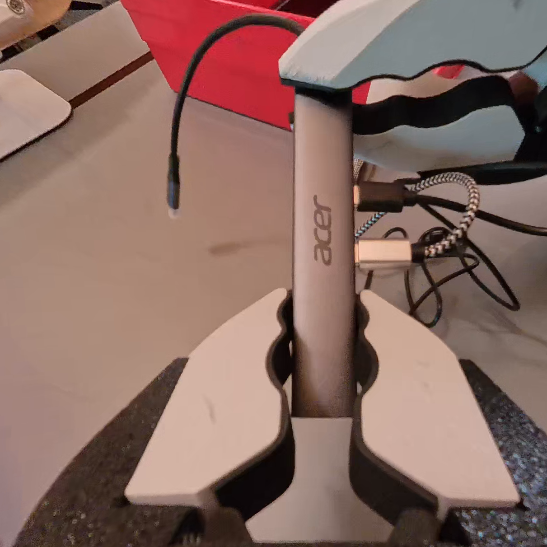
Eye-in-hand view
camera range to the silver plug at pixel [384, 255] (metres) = 0.120
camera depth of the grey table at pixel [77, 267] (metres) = 0.325
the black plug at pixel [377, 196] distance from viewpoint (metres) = 0.128
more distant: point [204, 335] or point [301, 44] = point [204, 335]
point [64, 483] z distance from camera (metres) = 0.065
